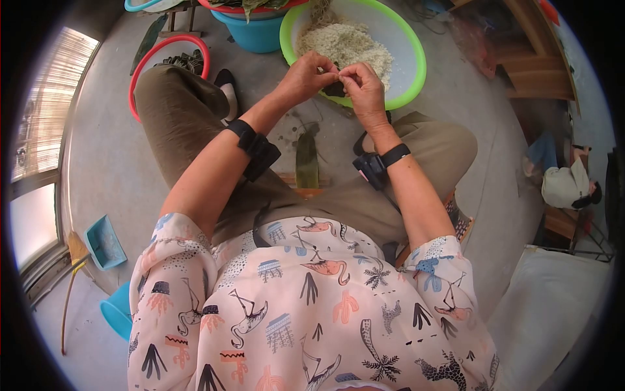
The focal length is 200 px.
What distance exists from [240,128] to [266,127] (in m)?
0.038

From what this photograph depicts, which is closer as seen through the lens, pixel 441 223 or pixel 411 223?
pixel 441 223

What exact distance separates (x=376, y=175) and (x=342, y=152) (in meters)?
0.476

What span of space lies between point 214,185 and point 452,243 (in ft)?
1.118

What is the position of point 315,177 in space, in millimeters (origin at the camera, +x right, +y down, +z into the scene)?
(-7, -82, 754)

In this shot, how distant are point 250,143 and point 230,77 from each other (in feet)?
1.936

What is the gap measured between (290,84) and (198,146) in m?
0.171

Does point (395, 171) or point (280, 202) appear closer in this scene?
point (395, 171)

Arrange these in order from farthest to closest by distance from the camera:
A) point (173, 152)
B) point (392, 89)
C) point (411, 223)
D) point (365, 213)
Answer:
point (392, 89)
point (365, 213)
point (411, 223)
point (173, 152)

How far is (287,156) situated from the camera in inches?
29.93

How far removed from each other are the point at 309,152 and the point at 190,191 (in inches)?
23.72

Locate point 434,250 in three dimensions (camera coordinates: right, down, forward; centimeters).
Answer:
(17.6, 7.8, 25.8)

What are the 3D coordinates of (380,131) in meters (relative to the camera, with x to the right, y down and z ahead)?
(0.106, -0.113, 0.314)

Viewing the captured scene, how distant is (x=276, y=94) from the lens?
0.263m

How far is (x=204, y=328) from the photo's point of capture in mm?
118

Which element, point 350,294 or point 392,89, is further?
point 392,89

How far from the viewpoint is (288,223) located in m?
0.296

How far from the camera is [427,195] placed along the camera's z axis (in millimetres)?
284

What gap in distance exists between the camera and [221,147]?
0.749 ft

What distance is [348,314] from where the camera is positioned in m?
0.183

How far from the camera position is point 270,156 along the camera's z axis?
32.0 centimetres

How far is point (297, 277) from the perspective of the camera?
0.597ft

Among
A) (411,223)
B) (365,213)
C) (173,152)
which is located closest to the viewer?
(173,152)
